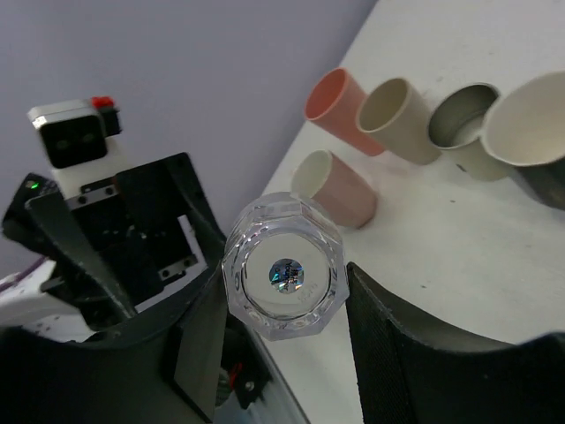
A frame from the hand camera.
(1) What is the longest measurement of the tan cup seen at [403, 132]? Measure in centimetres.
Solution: 12.0
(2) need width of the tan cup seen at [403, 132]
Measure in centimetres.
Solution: 6.4
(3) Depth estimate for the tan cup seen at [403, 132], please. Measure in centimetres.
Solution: 40.5
